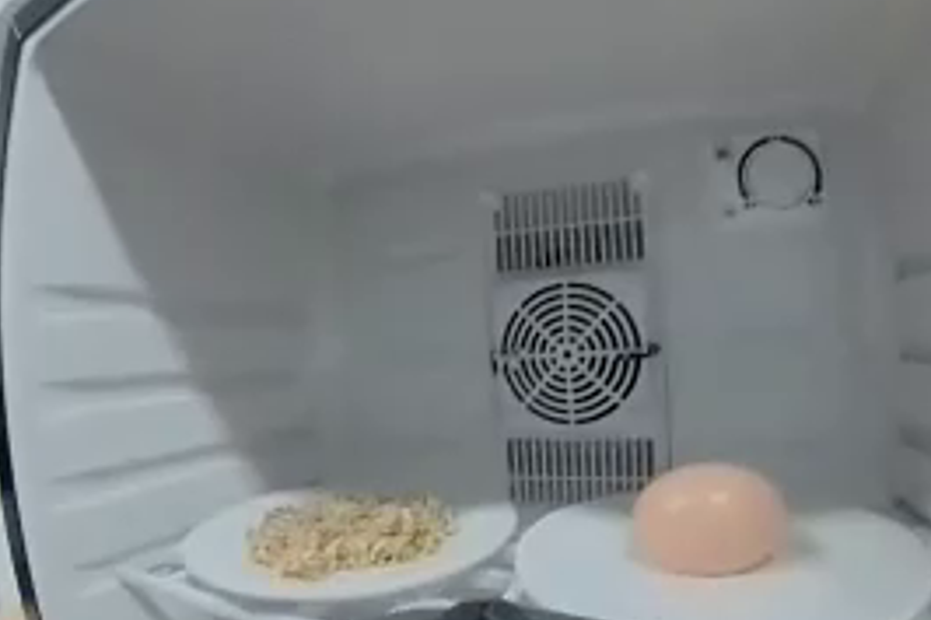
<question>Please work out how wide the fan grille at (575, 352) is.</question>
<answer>roughly 3.2 inches</answer>
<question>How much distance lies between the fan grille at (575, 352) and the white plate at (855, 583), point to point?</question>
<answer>Around 7.2 inches.</answer>
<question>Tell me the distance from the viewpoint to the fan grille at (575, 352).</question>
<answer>11.9 inches from the camera.</answer>
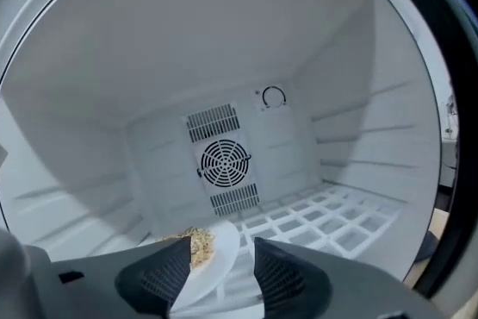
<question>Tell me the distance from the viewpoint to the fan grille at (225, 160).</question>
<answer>8.6 inches from the camera.</answer>
